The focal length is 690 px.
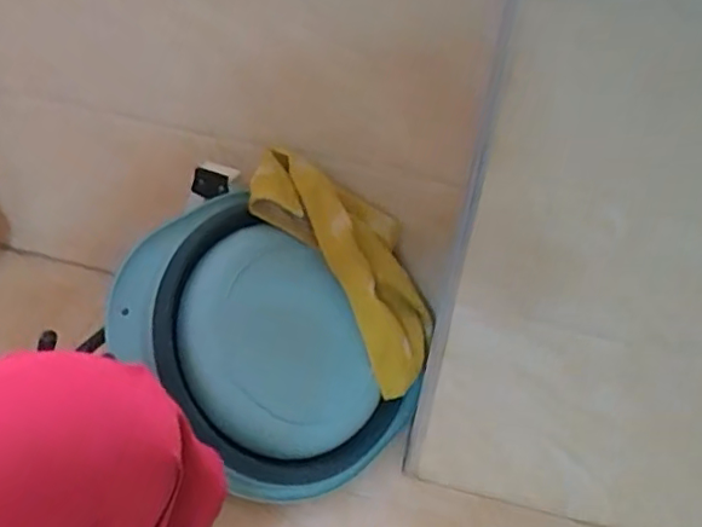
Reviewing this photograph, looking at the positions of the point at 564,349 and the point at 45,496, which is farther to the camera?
the point at 564,349

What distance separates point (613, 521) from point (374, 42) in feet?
2.06

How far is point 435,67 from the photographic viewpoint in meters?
0.84

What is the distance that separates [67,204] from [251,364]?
0.52 metres

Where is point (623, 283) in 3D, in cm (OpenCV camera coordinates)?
(24.9, 1.8, 62.7)

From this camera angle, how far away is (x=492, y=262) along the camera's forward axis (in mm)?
656

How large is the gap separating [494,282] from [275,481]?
12.98 inches

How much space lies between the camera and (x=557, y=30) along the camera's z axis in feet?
1.60

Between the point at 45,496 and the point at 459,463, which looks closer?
the point at 45,496

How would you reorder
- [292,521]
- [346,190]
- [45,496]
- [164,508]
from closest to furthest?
[45,496]
[164,508]
[292,521]
[346,190]

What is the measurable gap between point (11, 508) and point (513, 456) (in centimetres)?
61.2

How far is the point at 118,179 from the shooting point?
102.2 centimetres

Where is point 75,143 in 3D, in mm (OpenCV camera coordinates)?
(-403, -176, 1007)

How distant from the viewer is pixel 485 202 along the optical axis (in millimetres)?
641

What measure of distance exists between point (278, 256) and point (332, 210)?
3.26 inches

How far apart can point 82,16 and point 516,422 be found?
2.431ft

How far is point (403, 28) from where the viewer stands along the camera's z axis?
0.73 metres

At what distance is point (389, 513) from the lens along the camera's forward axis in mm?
805

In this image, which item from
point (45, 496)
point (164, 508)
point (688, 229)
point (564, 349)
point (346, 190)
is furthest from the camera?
point (346, 190)

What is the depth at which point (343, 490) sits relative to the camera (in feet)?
2.71

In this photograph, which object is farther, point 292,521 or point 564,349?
point 292,521

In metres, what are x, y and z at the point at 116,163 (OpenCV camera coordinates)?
(-0.343, -0.146, 1.006)

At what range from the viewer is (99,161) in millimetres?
1015
